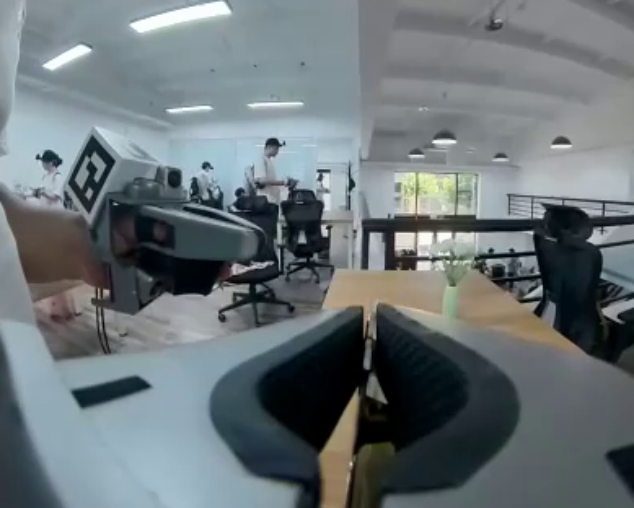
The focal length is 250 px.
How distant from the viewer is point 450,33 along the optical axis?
87.95 inches

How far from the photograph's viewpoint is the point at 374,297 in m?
1.04

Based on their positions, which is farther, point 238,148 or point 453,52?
point 238,148

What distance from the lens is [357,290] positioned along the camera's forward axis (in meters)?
1.11

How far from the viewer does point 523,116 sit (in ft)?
13.56

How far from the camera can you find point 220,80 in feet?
14.99

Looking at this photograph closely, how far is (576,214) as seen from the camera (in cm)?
69.2

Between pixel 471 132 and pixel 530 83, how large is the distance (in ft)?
7.03

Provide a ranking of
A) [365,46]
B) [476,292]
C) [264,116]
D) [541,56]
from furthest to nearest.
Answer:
[264,116] > [541,56] > [365,46] > [476,292]

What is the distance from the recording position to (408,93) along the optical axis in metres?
4.38

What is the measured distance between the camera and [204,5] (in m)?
1.45

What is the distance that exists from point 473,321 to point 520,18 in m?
4.03

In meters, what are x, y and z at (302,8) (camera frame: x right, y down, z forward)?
(-0.379, -3.174, 2.291)

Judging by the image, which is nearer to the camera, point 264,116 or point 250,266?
point 250,266

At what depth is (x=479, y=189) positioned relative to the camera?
5.42 metres

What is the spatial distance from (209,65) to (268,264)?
4.47 metres

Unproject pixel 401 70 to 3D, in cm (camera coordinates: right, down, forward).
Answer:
(150.7, -343.3, 360.2)

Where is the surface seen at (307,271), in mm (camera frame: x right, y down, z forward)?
(-138, 241, 3571)

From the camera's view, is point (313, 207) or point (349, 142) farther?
point (349, 142)

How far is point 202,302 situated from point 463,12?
482.1cm

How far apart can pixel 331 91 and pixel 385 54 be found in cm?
408.1

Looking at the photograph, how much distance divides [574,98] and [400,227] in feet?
20.41

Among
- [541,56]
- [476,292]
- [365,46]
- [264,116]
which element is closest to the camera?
[476,292]
